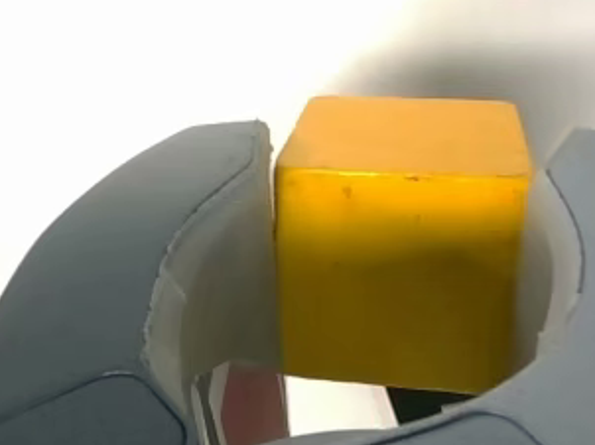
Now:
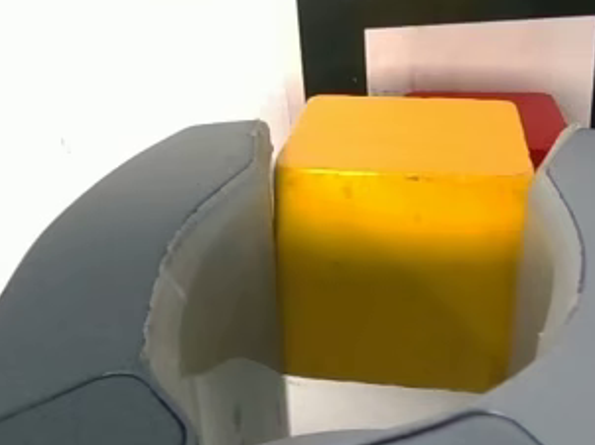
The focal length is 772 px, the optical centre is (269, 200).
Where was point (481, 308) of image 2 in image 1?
moved
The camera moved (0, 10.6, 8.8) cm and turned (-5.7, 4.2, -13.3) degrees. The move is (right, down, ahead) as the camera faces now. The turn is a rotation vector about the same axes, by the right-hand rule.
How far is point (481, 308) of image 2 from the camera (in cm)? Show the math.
Same point in image 1: it moved, so can't triangulate
Estimated depth: about 11.5 cm
